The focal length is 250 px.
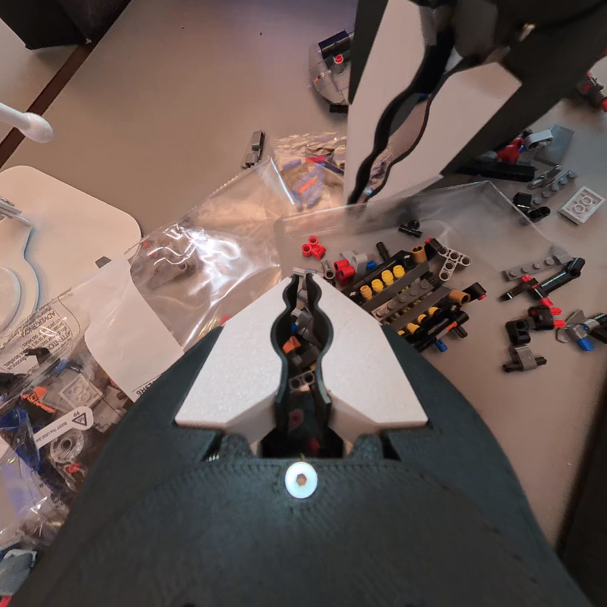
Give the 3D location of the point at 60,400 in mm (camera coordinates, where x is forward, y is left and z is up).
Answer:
(166, 158, -63)

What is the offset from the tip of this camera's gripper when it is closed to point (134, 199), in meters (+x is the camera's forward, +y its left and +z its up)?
(0.065, 0.144, 0.073)

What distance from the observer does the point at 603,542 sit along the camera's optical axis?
12.7 centimetres

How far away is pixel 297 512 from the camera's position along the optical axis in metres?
0.045

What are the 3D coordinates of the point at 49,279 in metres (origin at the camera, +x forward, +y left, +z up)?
(0.204, 0.203, 0.019)

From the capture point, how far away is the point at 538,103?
0.096 metres

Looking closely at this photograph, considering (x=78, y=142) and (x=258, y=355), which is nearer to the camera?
(x=258, y=355)

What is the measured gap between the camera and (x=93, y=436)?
157 millimetres

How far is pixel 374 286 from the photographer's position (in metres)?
0.150

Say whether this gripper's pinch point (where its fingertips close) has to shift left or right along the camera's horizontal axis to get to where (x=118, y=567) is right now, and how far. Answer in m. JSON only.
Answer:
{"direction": "left", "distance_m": 0.029}

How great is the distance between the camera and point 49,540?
153mm

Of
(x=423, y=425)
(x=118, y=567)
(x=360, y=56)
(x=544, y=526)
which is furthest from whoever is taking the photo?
(x=544, y=526)

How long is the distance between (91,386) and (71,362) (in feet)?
0.075

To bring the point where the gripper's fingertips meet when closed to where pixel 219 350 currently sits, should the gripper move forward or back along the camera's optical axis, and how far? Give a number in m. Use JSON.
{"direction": "back", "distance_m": 0.068}

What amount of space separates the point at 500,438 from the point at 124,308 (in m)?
0.238

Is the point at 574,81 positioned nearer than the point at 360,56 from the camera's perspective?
Yes

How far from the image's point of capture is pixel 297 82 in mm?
228

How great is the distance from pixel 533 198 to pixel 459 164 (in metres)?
0.108

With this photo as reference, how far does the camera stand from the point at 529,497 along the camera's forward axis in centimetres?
14.7

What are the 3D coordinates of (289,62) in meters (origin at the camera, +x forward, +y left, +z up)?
(0.233, 0.013, 0.221)

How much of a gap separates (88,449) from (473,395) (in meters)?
0.242

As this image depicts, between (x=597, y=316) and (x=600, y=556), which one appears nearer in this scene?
(x=600, y=556)

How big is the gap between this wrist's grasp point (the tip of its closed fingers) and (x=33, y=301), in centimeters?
21.3

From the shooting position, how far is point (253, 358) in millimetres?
81

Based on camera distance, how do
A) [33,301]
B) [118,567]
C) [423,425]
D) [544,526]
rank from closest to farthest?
[118,567]
[423,425]
[544,526]
[33,301]

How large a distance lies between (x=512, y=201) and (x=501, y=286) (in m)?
0.065

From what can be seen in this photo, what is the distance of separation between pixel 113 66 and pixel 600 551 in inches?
19.96
